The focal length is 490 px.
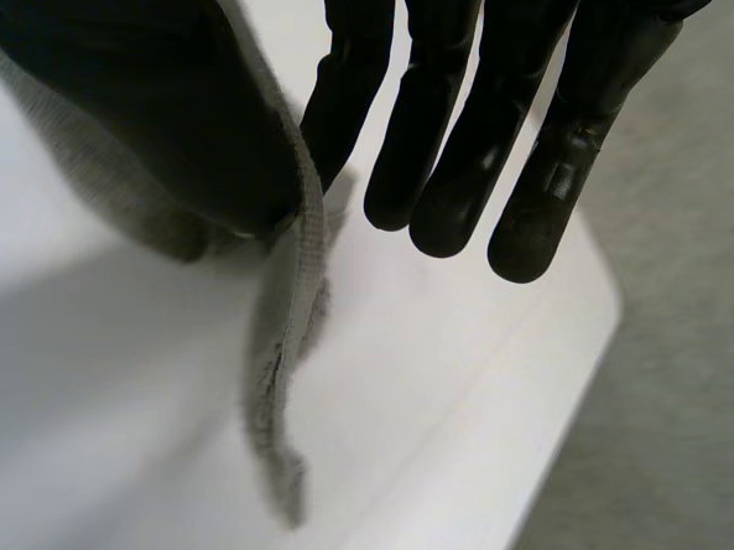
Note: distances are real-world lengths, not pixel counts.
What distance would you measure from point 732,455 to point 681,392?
4.70 inches

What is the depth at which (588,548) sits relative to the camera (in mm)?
996

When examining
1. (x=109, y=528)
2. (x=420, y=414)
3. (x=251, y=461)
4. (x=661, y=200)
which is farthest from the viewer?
(x=661, y=200)

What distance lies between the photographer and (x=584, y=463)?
0.909 metres

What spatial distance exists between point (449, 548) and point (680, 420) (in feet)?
1.916

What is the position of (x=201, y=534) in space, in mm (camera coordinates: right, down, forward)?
(-87, 136, 256)

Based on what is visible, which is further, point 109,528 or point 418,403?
point 418,403

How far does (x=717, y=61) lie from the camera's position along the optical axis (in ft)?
1.807

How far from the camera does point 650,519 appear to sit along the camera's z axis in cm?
87.3

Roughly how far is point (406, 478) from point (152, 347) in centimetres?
20.3

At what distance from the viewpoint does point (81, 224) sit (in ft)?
0.843

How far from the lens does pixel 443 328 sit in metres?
0.429

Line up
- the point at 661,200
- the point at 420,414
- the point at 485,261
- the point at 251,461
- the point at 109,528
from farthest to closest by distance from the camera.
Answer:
1. the point at 661,200
2. the point at 485,261
3. the point at 420,414
4. the point at 251,461
5. the point at 109,528

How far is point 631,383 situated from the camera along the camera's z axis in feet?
2.567

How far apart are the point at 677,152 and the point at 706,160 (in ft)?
0.108

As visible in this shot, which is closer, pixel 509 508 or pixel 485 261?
pixel 509 508

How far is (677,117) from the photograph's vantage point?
0.596m

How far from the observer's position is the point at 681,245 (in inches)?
25.81

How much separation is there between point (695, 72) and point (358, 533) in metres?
0.621

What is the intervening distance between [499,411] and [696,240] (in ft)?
1.339

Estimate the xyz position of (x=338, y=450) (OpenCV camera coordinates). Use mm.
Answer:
(-19, 116, 325)

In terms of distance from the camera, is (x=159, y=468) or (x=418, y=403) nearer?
(x=159, y=468)

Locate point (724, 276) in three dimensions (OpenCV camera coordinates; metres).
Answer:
(0.475, 0.002, 0.639)
